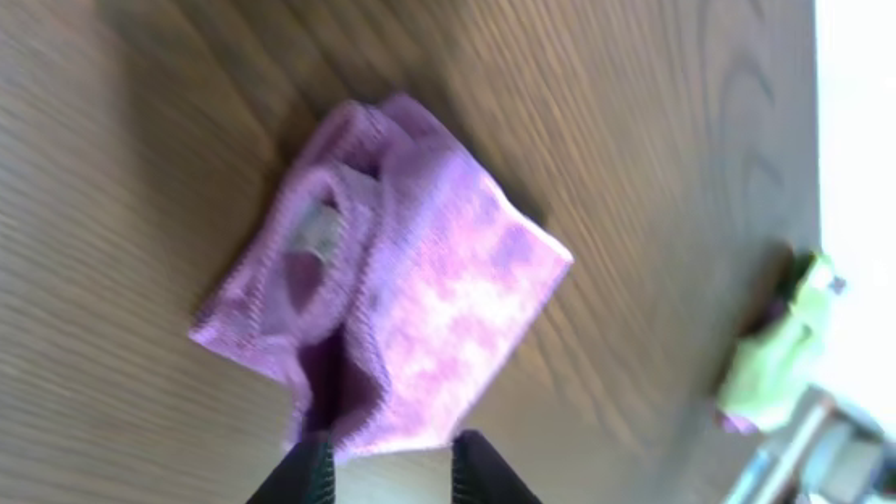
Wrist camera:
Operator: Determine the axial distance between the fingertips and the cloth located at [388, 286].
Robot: About 7.3 centimetres along the axis.
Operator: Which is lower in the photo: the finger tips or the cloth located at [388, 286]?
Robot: In the photo, the finger tips appear lower than the cloth located at [388, 286].
